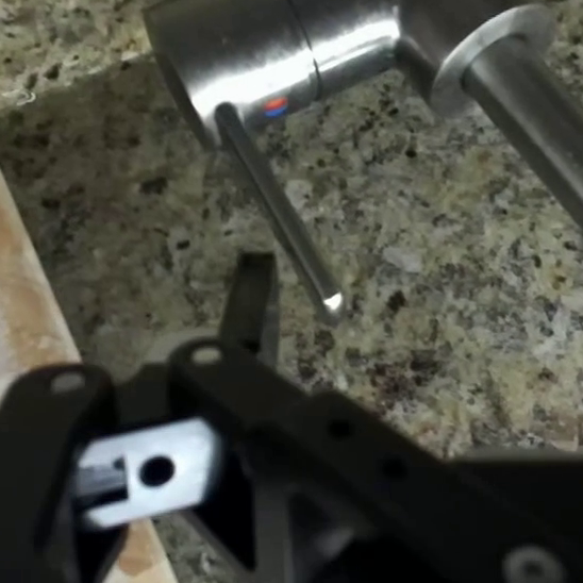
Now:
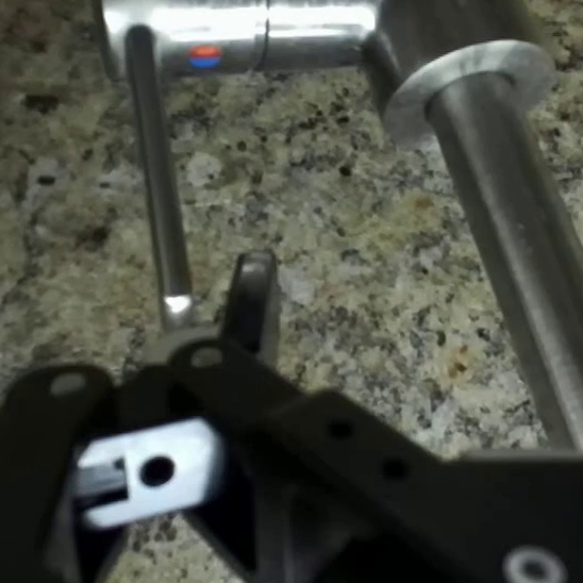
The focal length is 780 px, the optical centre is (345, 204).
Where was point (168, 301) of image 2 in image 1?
[326, 302]
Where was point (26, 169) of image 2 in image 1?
[164, 242]
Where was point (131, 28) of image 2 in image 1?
[216, 107]
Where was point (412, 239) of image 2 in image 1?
[485, 190]
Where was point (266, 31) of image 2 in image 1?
[316, 68]
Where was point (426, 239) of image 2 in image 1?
[496, 186]
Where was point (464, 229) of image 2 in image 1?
[524, 166]
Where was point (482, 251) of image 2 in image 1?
[545, 180]
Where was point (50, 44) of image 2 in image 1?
[141, 136]
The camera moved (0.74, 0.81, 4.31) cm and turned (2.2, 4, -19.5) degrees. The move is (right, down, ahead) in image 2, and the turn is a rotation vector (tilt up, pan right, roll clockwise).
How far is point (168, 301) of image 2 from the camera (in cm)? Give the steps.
Same point in image 1: (326, 302)
Lens distortion: small
Without the rotation = (326, 302) rotated by (-2.2, -4, 19.5) degrees = (235, 311)
Disparity in x = 235 − 168 = 67 px
Pixels from centre = 235 − 345 = -110 px
Depth = (focal length × move right − pixels from centre × move ahead) ÷ disparity = (780 × 0.74 − (-110) × 4.31) ÷ 67 = (577.2 − (-474.1)) ÷ 67 = 1051.3 ÷ 67 = 15.7 cm
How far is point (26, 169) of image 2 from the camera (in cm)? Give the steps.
Same point in image 1: (164, 242)
Lens distortion: small
Without the rotation = (164, 242) rotated by (-2.2, -4, 19.5) degrees = (99, 199)
Disparity in x = 99 − 26 = 73 px
Pixels from centre = 99 − 345 = -246 px
Depth = (focal length × move right − pixels from centre × move ahead) ÷ disparity = (780 × 0.74 − (-246) × 4.31) ÷ 73 = (577.2 − (-1060.26)) ÷ 73 = 1637.46 ÷ 73 = 22.4 cm
